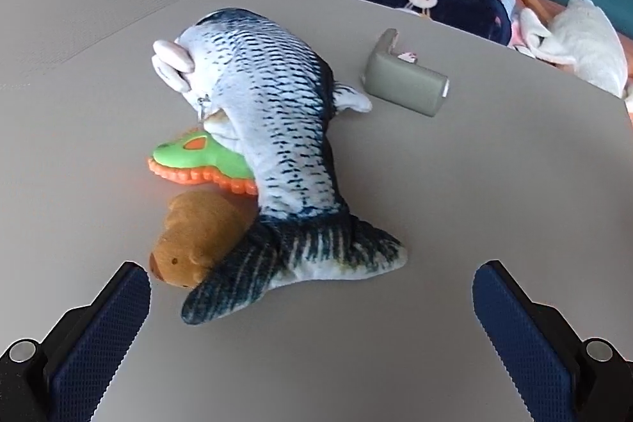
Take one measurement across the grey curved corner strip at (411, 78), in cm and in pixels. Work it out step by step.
Actual size ≈ 5.9 cm
Edge pixels: (369, 54), (446, 98)
Size in the image = sqrt((446 - 369)^2 + (98 - 54)^2) = 89 px
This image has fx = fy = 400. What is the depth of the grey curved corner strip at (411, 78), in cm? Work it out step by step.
Depth = focal length * actual size / size in the image = 400 * 5.9 / 89 = 26.5 cm
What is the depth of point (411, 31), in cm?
36.7
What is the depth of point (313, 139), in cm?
17.6
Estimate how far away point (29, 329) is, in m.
0.13
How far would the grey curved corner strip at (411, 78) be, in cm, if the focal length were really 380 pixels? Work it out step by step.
Depth = focal length * actual size / size in the image = 380 * 5.9 / 89 = 25.2 cm
